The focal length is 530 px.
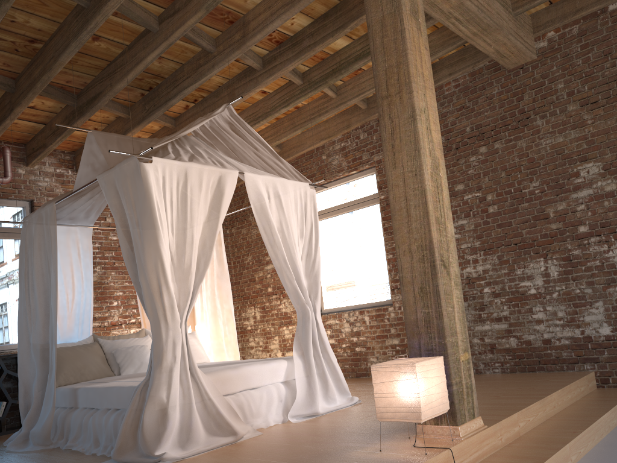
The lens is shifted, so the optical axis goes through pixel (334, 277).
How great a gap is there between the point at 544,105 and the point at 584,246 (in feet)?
4.90

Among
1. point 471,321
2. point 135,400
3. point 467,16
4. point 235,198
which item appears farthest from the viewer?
point 235,198

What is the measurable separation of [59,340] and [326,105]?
393 centimetres

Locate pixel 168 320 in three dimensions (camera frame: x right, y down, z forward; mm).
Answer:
(-1160, 299, 3706)

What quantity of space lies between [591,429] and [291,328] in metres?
4.74

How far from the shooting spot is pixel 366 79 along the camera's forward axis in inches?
237

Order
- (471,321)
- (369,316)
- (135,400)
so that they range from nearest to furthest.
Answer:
1. (135,400)
2. (471,321)
3. (369,316)

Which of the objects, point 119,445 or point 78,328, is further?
point 78,328

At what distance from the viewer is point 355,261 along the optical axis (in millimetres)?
7109

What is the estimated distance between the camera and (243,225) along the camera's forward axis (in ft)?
27.8

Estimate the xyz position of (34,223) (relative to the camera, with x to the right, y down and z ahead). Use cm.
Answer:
(-278, -49, 490)

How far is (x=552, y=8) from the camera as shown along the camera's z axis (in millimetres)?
5250

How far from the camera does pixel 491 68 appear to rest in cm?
572

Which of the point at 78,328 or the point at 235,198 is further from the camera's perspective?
the point at 235,198

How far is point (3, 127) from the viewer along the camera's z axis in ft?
17.8

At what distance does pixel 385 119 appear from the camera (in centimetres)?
345

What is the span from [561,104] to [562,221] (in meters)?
1.16

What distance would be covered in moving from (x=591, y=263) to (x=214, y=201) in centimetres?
356

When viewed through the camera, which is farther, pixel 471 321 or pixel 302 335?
pixel 471 321

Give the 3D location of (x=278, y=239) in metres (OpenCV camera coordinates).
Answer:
(-0.49, -0.33, 4.58)

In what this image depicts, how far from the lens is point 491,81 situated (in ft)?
18.8

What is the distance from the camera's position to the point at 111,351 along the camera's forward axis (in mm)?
5390

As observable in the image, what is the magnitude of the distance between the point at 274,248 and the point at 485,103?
2945 millimetres
